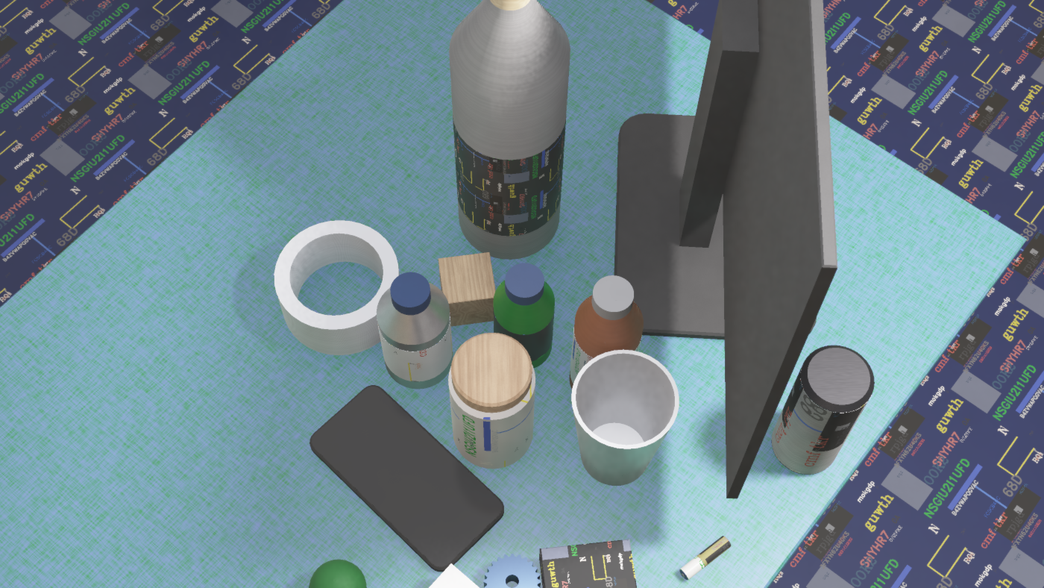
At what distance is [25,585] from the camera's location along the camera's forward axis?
3.491ft

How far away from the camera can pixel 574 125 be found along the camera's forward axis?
1265mm

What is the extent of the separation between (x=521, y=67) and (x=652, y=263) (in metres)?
0.270

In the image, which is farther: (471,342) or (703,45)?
(703,45)

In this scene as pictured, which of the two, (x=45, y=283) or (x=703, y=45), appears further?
(x=703, y=45)

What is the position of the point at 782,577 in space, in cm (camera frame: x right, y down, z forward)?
(35.6, 38.7, 191.4)

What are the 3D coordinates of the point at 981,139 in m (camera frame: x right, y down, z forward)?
(0.739, -0.248, 2.252)

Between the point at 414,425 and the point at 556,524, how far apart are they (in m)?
0.138

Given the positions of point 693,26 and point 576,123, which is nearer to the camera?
point 576,123

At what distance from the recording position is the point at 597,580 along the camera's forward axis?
104.4cm

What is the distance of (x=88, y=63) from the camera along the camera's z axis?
2305 mm

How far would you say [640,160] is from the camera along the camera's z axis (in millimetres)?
1237

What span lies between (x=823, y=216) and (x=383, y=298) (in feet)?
1.472

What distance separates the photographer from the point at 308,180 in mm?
1236

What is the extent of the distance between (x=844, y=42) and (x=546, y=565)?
1525 mm

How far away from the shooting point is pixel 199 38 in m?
2.331

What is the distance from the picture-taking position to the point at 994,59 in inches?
91.64
